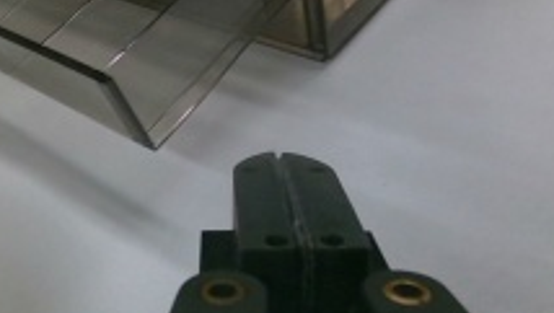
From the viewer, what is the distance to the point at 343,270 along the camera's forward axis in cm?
7.8

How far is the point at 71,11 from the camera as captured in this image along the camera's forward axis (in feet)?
0.901

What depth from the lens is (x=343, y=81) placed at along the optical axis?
0.686ft

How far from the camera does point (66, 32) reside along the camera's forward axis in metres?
0.263

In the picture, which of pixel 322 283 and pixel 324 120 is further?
pixel 324 120

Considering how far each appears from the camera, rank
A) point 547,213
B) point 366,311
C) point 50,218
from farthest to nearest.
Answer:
point 50,218, point 547,213, point 366,311

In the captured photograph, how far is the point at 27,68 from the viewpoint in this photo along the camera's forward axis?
17.9cm

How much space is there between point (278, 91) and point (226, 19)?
48mm

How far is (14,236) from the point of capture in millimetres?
183

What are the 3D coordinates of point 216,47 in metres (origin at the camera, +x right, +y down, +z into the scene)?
(-0.019, -0.033, 0.169)

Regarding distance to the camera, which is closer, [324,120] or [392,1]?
[324,120]

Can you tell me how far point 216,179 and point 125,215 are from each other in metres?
0.032

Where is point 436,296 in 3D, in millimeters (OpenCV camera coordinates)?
(19, 17, 70)

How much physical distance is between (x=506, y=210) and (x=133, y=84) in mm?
108

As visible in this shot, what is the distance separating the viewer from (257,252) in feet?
0.254

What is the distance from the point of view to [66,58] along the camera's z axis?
0.147 m

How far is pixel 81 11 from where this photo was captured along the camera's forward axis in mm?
273

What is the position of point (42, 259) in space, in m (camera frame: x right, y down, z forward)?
(-0.075, 0.033, 0.174)

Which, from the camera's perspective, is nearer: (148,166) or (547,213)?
(547,213)

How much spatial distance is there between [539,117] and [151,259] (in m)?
0.129

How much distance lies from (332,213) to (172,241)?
96 millimetres

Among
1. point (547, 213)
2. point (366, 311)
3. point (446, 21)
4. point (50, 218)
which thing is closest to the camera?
point (366, 311)

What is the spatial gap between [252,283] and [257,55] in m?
0.166
